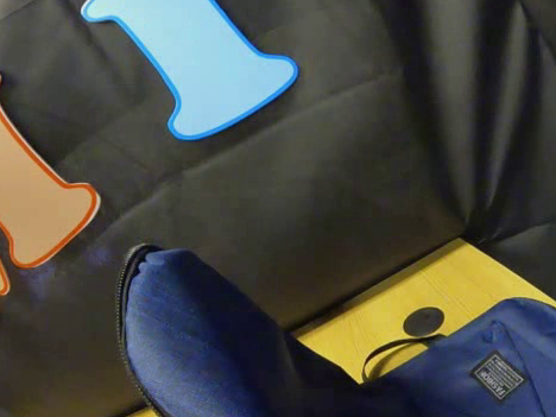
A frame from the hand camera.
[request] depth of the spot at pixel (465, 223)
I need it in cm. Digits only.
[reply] 54.5
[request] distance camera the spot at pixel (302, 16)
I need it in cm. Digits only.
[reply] 41.1
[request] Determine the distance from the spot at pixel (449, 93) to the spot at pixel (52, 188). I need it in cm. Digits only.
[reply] 51.2
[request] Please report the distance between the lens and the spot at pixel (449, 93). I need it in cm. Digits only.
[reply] 45.6
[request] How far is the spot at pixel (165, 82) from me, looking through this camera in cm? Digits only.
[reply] 40.8
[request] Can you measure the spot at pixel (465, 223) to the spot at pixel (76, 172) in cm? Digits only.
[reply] 54.9
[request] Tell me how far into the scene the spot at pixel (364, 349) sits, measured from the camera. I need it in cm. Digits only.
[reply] 45.2
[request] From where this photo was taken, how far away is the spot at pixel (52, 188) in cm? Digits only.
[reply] 40.4
